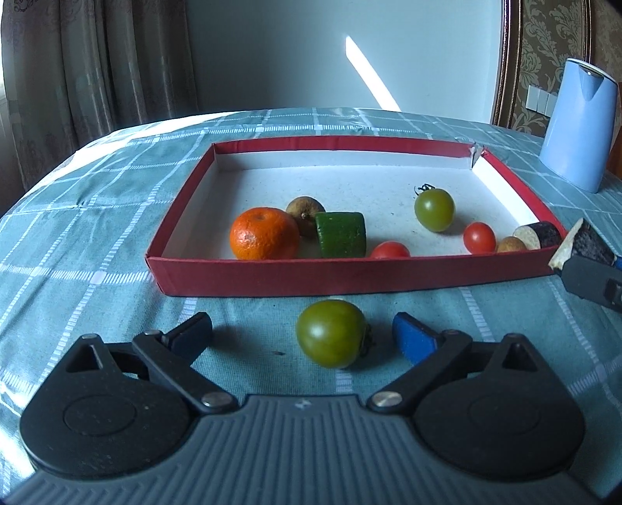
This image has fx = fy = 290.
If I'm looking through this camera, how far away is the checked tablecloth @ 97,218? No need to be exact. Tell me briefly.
Its depth is about 25 cm.
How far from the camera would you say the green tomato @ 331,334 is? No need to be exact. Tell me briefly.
Maybe 12 cm.
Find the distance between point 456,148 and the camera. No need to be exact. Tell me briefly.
About 30 cm from the camera.
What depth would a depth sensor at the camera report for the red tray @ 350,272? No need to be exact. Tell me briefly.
The red tray @ 350,272 sits about 15 cm away.
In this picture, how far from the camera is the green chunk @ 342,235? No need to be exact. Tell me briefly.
Maybe 17 cm.
